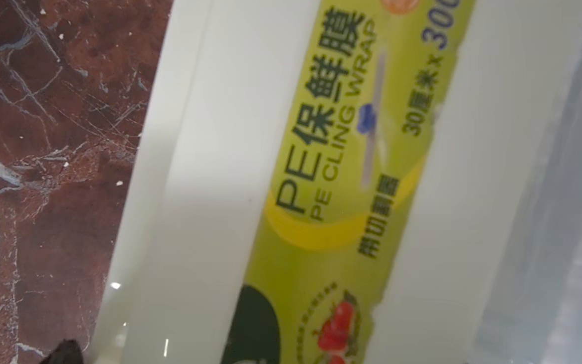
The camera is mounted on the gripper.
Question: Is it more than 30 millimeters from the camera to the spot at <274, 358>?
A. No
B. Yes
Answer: B.

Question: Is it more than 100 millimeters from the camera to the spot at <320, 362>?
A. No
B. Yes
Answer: A.

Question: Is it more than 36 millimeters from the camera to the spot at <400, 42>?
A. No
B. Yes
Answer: B.

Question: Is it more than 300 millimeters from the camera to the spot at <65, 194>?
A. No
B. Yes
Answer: A.

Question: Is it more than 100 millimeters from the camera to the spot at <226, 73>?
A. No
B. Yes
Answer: A.

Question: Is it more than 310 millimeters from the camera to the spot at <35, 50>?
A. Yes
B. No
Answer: B.

